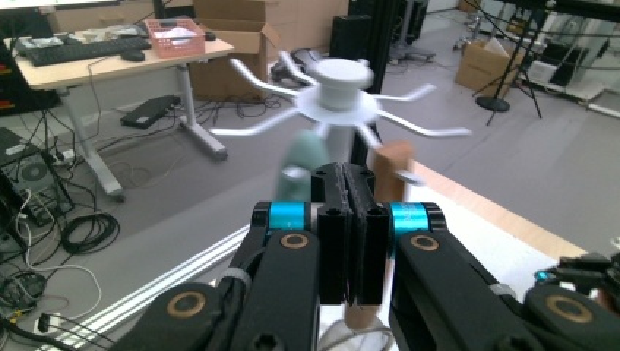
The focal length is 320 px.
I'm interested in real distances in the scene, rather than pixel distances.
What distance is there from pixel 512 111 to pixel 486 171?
3.370 ft

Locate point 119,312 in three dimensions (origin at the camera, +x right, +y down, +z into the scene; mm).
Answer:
(-661, 474, 1089)

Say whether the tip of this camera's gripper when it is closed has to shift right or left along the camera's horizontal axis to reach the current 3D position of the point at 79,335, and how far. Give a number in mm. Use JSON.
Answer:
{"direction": "left", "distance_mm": 753}

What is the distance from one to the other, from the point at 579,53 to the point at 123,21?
3.632 m

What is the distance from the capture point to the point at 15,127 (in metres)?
1.927

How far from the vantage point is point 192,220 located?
1457 mm

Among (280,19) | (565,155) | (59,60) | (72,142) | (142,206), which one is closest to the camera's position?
(59,60)

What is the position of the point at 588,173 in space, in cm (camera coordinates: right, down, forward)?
(171.9, -1.2, 194.4)

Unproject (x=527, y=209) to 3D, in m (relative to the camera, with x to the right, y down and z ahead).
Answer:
(1.136, 0.182, 1.649)

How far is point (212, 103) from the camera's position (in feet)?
7.714

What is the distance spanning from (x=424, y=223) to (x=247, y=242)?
0.148 ft

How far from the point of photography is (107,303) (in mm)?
1124

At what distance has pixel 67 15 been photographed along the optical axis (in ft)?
5.399

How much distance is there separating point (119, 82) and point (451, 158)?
1941mm

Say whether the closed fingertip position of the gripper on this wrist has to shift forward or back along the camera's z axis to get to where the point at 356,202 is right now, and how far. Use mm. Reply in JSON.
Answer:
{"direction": "back", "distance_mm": 27}

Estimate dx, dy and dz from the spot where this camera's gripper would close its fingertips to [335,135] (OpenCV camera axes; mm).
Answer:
(2, -25, 30)

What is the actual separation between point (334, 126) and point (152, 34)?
1.526m

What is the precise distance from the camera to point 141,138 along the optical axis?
6.375ft

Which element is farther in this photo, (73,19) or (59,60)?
(73,19)

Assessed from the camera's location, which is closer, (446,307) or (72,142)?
(446,307)

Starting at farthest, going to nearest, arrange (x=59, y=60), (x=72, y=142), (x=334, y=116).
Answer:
1. (x=72, y=142)
2. (x=59, y=60)
3. (x=334, y=116)

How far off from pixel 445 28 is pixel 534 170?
323.2cm

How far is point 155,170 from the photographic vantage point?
5.638 feet

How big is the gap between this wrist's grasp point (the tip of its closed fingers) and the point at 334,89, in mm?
49

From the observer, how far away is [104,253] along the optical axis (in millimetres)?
1287

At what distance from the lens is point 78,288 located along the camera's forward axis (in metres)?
1.163

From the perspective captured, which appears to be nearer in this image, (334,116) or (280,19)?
(334,116)
